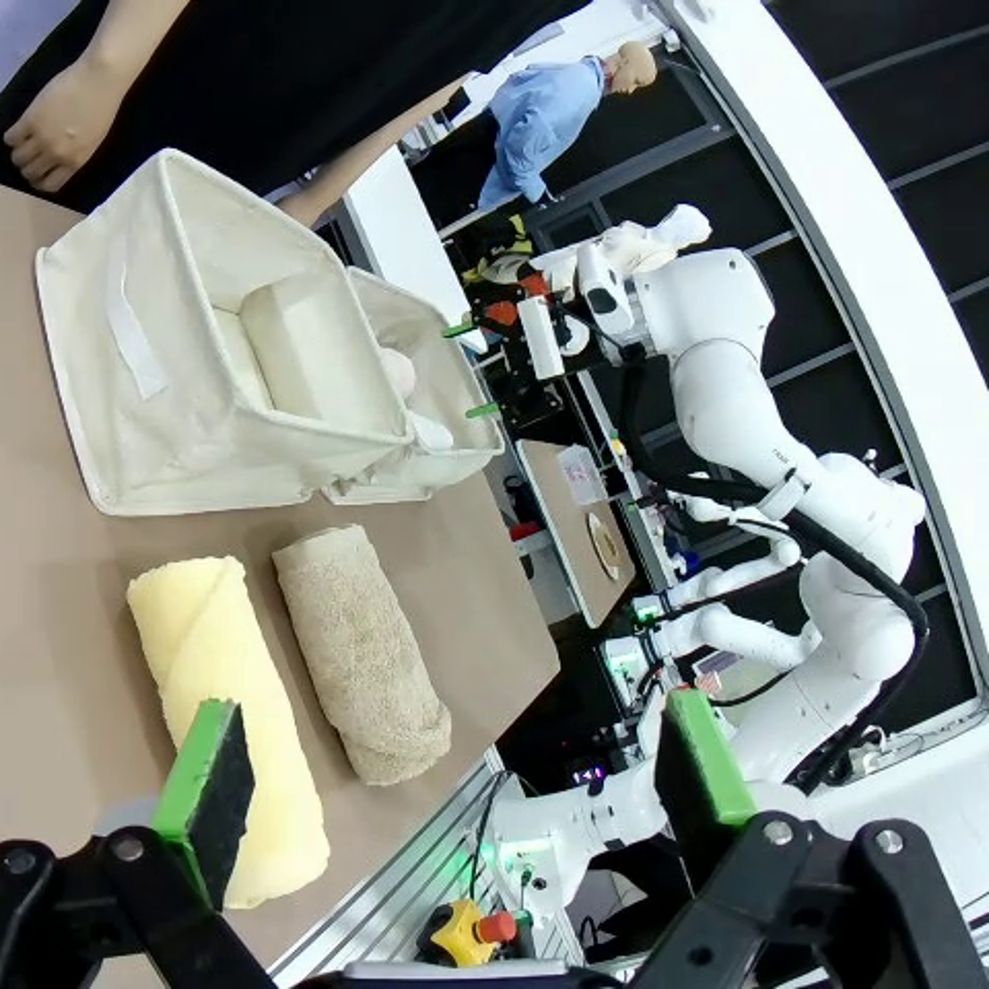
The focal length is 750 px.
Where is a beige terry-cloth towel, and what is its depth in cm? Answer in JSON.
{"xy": [380, 701], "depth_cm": 56.0}
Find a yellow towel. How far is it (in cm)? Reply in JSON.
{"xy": [202, 637], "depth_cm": 41.8}
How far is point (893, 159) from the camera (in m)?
3.272
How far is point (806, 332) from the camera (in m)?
3.822
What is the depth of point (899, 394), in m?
3.447
